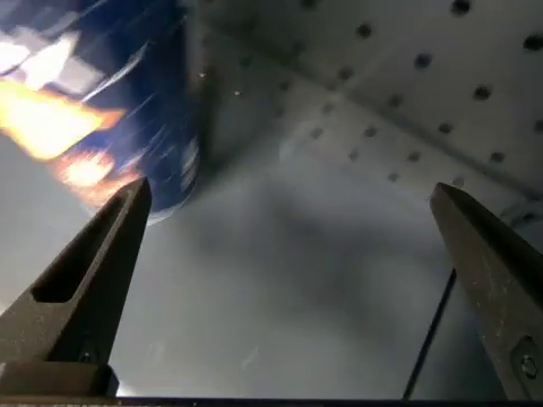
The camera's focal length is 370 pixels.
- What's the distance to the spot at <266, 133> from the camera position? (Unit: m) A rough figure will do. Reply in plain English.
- Around 0.24 metres.
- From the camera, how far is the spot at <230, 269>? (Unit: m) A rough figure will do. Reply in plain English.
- About 0.21 metres.
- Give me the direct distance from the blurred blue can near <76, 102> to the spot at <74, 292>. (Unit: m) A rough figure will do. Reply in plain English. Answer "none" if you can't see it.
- Approximately 0.06 metres.
